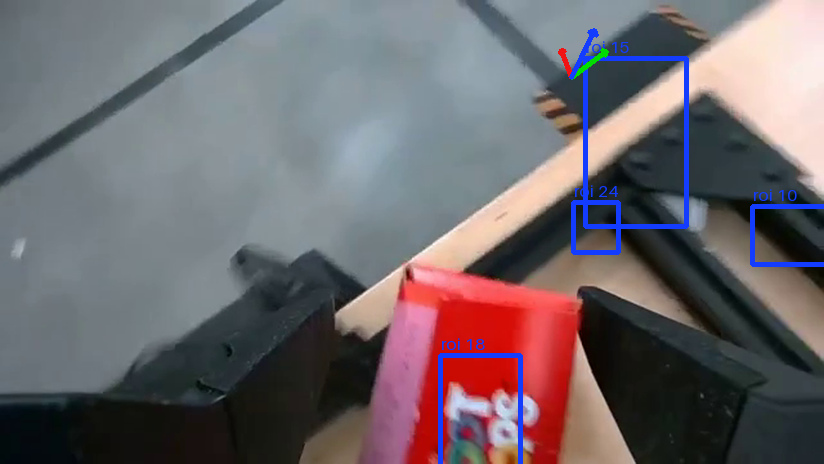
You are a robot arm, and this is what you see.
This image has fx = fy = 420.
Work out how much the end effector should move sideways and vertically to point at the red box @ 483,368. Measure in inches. right 0.2, down 0.2
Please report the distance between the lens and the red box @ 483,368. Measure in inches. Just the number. 3.7
